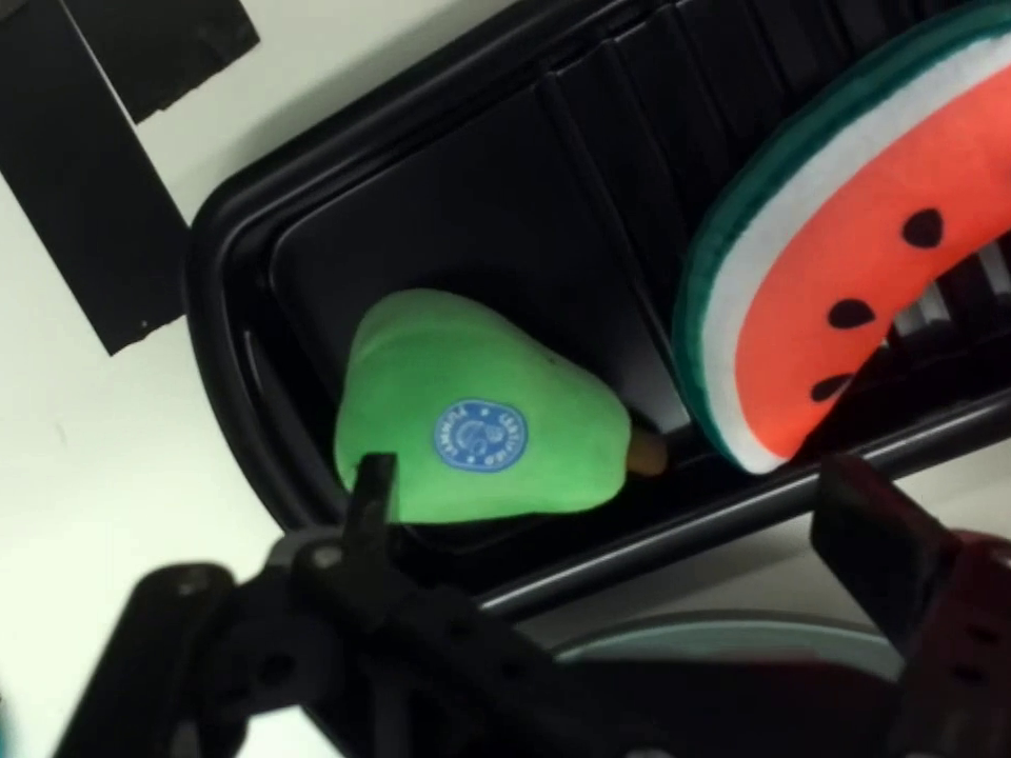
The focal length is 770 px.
The true width of the pear plush toy at (504, 427) is 2.9 inches.
The watermelon-slice plush at (972, 119) and the pear plush toy at (504, 427) are 4.4 inches apart.
